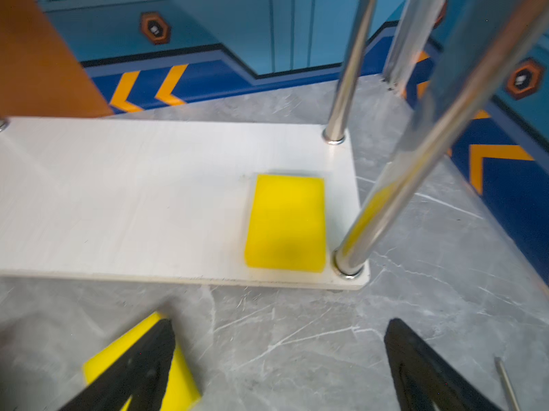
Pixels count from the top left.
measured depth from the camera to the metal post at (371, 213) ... 14cm
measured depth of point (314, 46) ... 44cm
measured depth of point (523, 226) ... 32cm
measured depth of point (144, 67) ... 41cm
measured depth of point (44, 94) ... 41cm
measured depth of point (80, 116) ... 45cm
